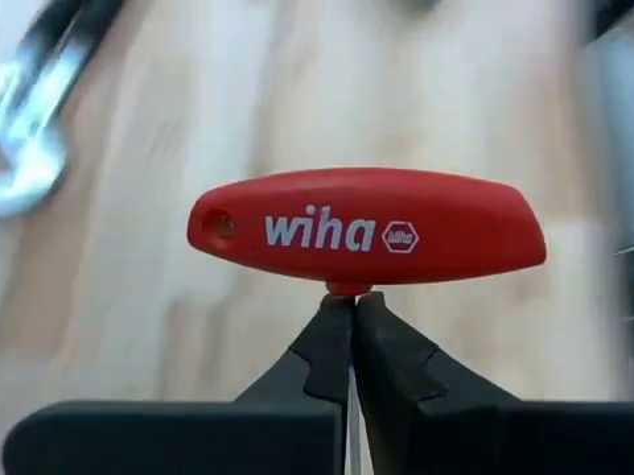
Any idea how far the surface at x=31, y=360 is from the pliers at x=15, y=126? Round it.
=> 12 cm
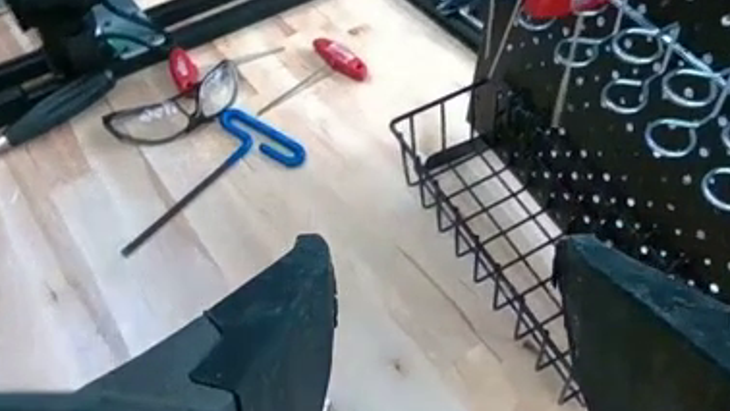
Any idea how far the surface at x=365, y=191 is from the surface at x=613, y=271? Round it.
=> 49 cm
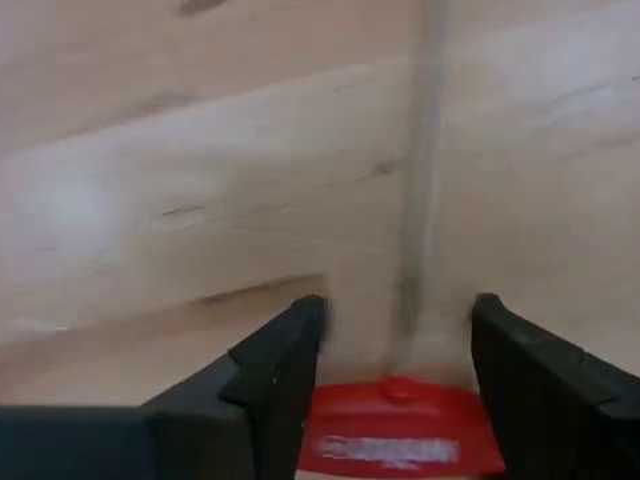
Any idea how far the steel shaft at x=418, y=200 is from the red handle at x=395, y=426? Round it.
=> 5 cm
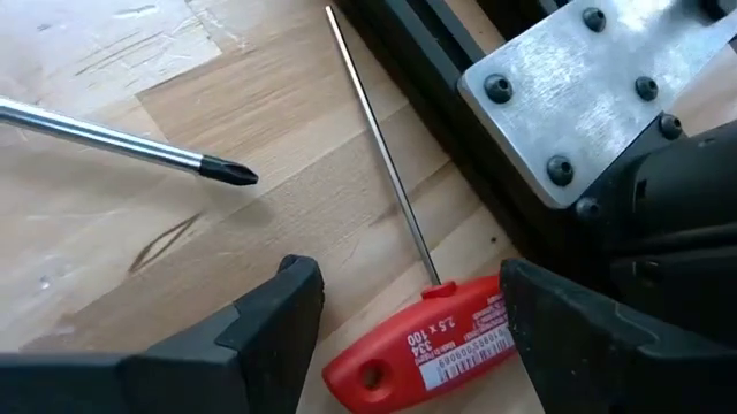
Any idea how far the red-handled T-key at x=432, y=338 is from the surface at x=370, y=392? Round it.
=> 2 cm
